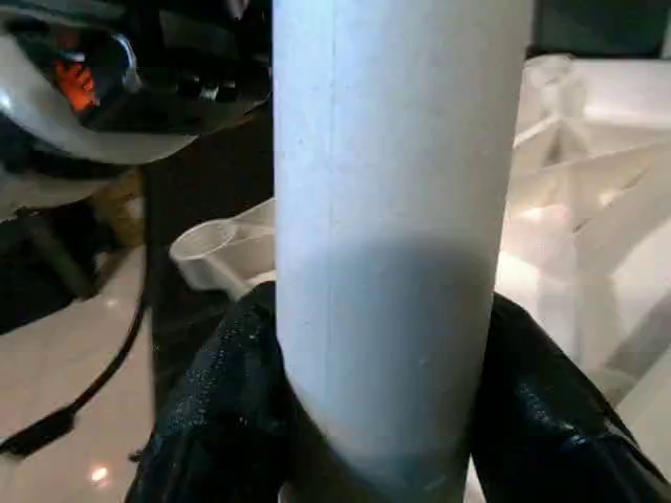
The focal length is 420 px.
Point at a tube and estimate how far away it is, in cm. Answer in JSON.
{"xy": [396, 91], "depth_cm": 5.8}
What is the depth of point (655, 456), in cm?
17.4
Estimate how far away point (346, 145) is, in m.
0.06
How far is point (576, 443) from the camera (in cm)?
6.1
